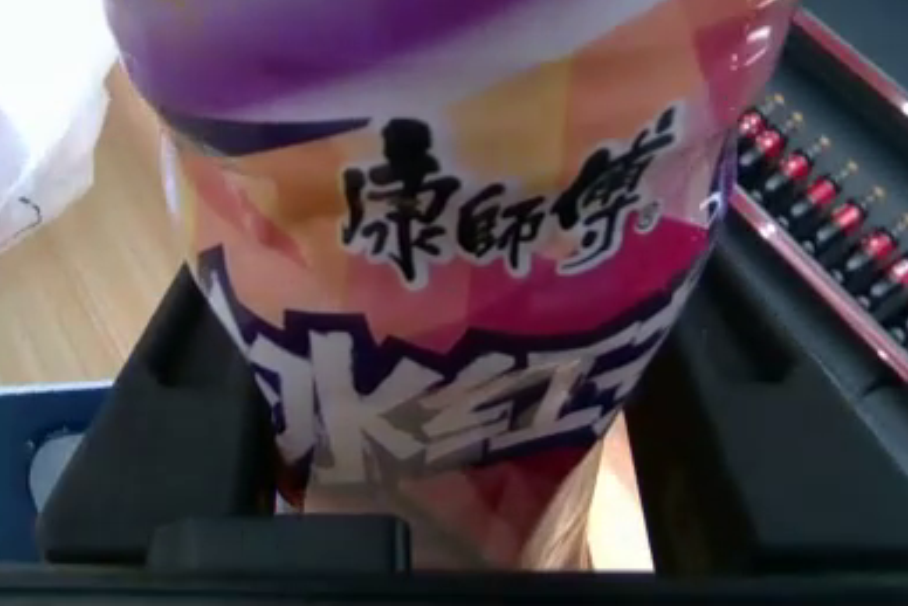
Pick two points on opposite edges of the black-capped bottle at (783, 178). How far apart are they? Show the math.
Real size ≈ 22.2 cm
Endpoints: (759, 202), (827, 138)
Apparent size = √((827 − 759)² + (202 − 138)²) = 93 px
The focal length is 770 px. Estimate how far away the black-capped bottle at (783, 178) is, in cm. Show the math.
Distance = focal length × real size ÷ apparent size = 770 × 22.2 ÷ 93 = 183.8 cm
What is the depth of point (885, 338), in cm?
167.6
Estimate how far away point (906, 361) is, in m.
1.65
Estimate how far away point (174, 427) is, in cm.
7.7
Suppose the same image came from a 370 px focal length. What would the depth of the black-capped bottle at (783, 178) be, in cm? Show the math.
Distance = focal length × real size ÷ apparent size = 370 × 22.2 ÷ 93 = 88.3 cm
